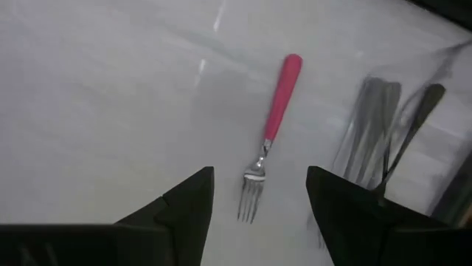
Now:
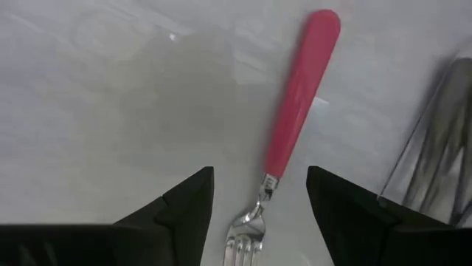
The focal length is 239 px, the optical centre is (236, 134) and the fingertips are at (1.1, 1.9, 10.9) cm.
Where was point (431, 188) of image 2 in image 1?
[363, 165]
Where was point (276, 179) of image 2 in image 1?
[270, 142]
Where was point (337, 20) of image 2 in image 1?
[301, 60]
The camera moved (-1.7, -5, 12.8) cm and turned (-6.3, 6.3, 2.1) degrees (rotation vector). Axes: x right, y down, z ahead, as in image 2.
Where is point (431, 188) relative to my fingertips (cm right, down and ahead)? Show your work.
Match in image 1: (363, 165)
Lens distortion: small
Without the rotation = (363, 165) rotated by (6.3, -6.3, -2.1) degrees = (331, 134)
Disparity in x = 331 − 431 = -100 px
Pixels from centre = 331 − 236 = 95 px
Depth = (focal length × move right − pixels from centre × move ahead) ÷ disparity = (239 × (-1.7) − 95 × 12.8) ÷ (-100) = (-406.3 − 1216) ÷ (-100) = -1622.3 ÷ (-100) = 16.2 cm
Right of the camera ≈ 13.4 cm
Down from the camera ≈ 3.7 cm
From the fingertips = (right, down, depth) − fingertips = (13.4, 3.7, 16.2) − (1.1, 1.9, 10.9) = (12.3, 1.8, 5.3) cm
Between the fingers? no
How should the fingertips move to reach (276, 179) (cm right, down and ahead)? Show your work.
Match in image 1: (270, 142)
Lens distortion: small
Without the rotation = (270, 142) rotated by (6.3, -6.3, -2.1) degrees = (243, 115)
Disparity in y = 115 − 179 = -64 px
Pixels from centre = 115 − 134 = -19 px
Depth = (focal length × move down − pixels from centre × move ahead) ÷ disparity = (239 × (-5) − (-19) × 12.8) ÷ (-64) = (-1195 − (-243.2)) ÷ (-64) = -951.8 ÷ (-64) = 14.9 cm
Right of the camera = (x − centre x) × depth ÷ focal length = (276 − 236) × 14.9 ÷ 239 = 2.5 cm
Down from the camera = (y − centre y) × depth ÷ focal length = (179 − 134) × 14.9 ÷ 239 = 2.8 cm
From the fingertips = (right, down, depth) − fingertips = (2.5, 2.8, 14.9) − (1.1, 1.9, 10.9) = (1.4, 0.9, 4.0) cm
Between the fingers? no
